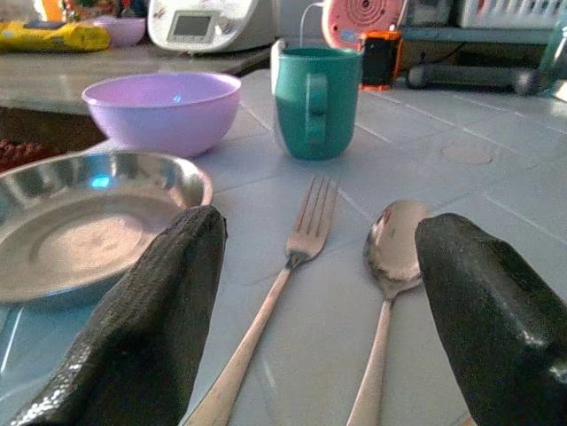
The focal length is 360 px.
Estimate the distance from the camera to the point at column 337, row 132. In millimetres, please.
309 mm
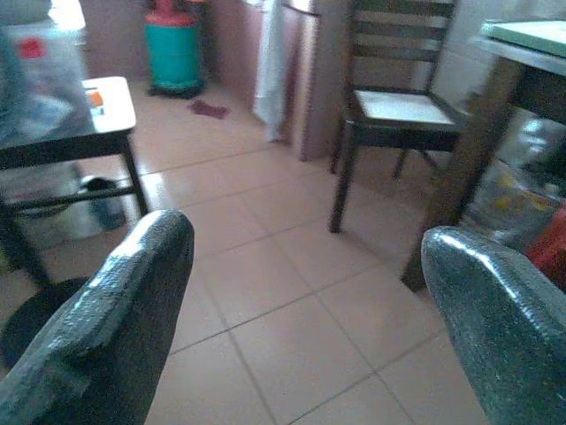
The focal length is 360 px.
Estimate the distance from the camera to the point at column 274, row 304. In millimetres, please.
989 mm
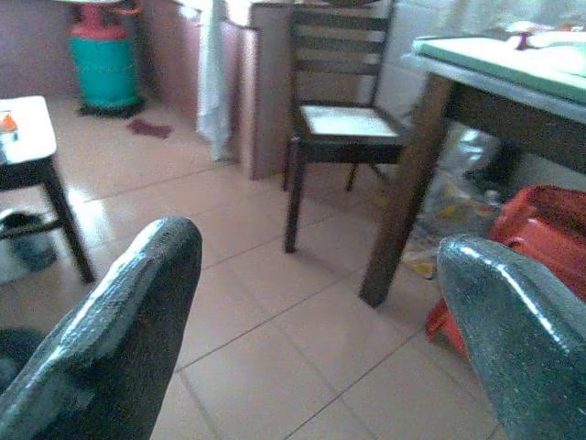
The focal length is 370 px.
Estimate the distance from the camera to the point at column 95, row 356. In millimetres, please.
57 mm
